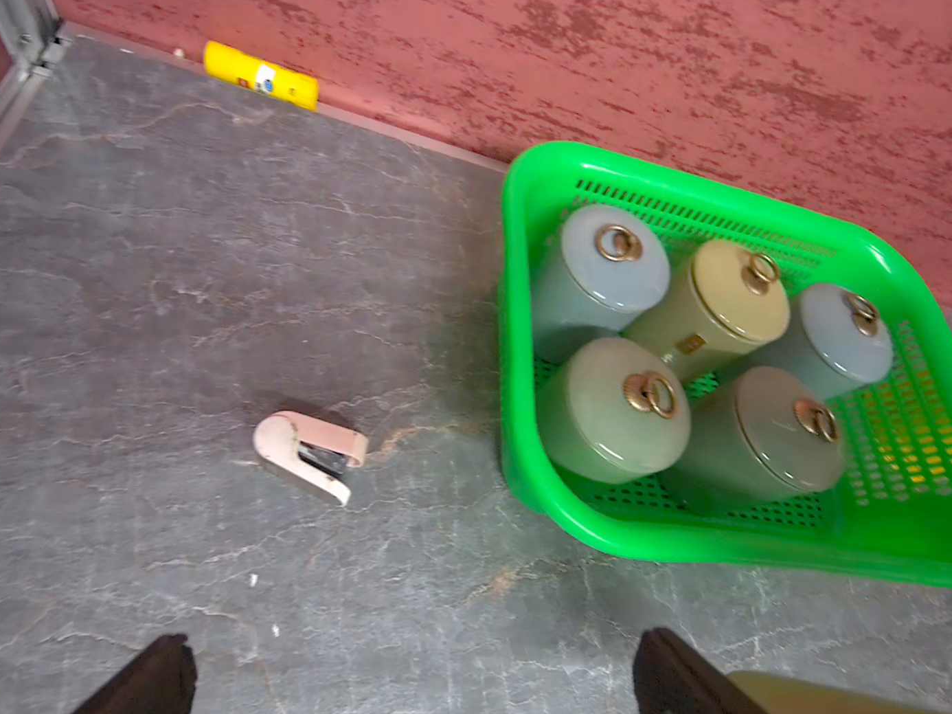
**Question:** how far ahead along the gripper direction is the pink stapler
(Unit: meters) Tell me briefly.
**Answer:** Roughly 0.18 m ahead of the tips.

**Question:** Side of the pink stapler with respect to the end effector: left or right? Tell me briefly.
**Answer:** Left, as far as I can tell.

